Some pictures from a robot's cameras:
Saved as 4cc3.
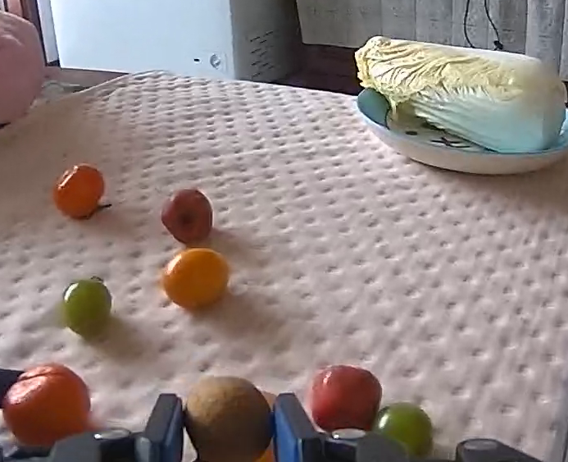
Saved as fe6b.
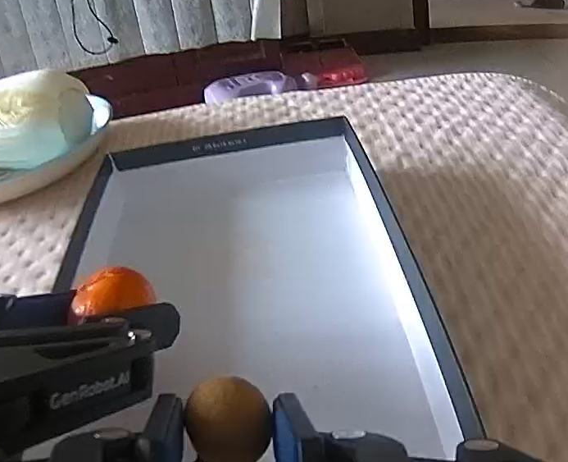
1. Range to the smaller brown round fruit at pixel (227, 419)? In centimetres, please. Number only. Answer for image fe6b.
13.2
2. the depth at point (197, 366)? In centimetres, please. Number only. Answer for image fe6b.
28.8
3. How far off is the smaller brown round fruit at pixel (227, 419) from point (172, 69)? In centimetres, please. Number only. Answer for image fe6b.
176.0
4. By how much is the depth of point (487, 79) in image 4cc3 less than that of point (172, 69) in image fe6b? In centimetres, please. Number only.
131.5
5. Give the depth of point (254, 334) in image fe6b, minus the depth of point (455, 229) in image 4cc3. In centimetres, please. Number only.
-9.7
